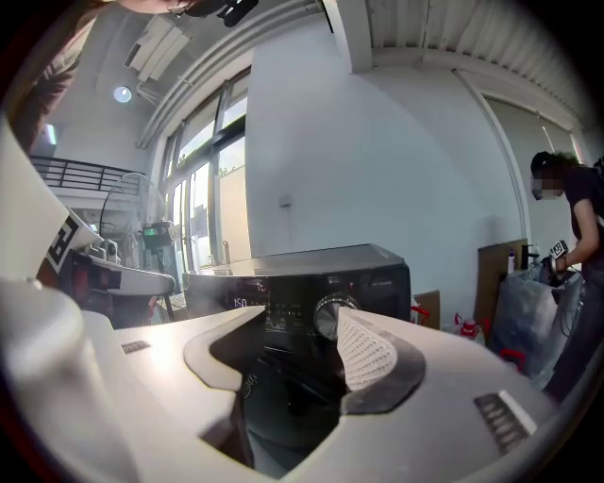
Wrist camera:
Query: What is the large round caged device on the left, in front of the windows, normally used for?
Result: It is a fan, used to move air and cool a room.
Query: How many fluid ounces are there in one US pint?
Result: There are 16 US fluid ounces in one US pint.
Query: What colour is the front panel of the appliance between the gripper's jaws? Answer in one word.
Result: Black
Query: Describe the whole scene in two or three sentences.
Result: A pale gripper reaches towards a dark appliance with a round knob and a lit display, in a tall room with plain walls and big windows. A fan stands on the left, and a person in a dark cap and dark clothes is handling something on the right. Part of another person is visible at the top left.
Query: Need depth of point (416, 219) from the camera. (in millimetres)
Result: 769
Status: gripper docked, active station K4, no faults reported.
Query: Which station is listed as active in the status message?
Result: Station K4
